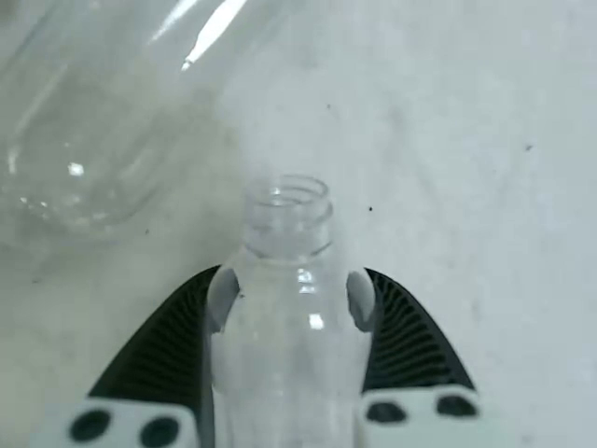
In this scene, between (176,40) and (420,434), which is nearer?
(420,434)

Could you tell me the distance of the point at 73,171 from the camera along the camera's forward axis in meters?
0.122

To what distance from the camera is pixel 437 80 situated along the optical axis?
0.410 ft

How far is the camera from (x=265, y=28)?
11.8cm

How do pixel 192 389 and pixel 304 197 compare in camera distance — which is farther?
pixel 304 197

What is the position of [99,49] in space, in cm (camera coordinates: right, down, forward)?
(-5.7, -4.8, 11.6)

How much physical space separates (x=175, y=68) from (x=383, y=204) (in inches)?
2.87

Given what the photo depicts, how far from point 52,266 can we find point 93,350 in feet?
0.099

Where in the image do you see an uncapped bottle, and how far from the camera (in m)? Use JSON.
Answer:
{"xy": [287, 210], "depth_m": 0.127}

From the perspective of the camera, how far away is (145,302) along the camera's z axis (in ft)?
0.441

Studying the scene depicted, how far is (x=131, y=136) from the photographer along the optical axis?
122mm

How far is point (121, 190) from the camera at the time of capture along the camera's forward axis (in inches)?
4.90

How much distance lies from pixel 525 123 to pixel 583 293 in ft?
0.206

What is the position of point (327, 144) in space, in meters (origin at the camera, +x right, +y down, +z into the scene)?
(0.007, -0.024, 0.127)

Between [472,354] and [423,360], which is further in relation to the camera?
[472,354]

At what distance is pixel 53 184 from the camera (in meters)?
0.122

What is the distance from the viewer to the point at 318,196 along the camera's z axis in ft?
0.421

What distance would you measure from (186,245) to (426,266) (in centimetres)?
7.8
